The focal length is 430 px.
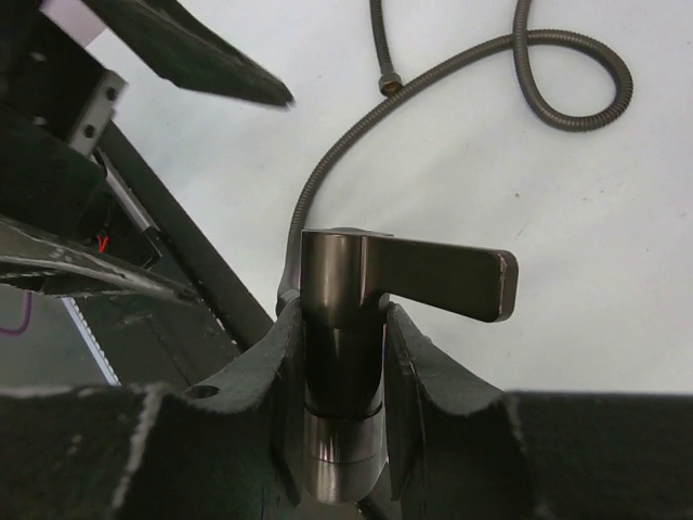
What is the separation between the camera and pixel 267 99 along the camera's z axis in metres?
0.174

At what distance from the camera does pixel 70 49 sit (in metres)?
0.181

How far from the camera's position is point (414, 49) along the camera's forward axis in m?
0.462

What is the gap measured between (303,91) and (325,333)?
0.415m

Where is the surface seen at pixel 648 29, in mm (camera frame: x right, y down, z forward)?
(289, -226, 407)

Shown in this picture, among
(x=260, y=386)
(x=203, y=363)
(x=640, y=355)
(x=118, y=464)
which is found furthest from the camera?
(x=203, y=363)

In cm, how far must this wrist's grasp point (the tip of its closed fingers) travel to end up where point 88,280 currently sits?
10.6

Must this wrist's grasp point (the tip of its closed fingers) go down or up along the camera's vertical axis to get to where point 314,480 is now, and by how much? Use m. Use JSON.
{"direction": "down", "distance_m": 0.053}

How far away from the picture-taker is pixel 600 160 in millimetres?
382

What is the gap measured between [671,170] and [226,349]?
434 mm

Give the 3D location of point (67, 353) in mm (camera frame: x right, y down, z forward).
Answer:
(-303, 97, 448)

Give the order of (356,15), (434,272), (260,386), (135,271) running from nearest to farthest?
1. (260,386)
2. (434,272)
3. (135,271)
4. (356,15)

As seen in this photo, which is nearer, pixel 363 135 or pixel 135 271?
pixel 135 271

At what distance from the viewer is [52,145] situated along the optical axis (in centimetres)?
17.4

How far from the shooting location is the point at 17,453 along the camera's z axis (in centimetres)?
3.2

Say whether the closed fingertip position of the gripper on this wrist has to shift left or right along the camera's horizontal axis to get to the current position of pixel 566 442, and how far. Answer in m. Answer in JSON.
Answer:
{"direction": "right", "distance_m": 0.017}

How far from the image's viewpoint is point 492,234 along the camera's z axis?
38.6cm

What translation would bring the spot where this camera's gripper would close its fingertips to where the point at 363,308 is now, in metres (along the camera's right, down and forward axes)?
(0.005, -0.003, -0.022)

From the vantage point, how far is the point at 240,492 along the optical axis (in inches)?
2.57

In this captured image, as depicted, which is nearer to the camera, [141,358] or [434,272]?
[434,272]

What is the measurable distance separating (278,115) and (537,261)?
1.035ft

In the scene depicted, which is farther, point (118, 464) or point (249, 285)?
point (249, 285)

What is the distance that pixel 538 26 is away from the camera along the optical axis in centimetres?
43.6

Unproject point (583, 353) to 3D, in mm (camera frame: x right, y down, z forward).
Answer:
(188, 74, 341)

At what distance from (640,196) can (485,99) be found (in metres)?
0.170

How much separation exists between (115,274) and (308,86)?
39.4cm

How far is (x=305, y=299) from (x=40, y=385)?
0.411m
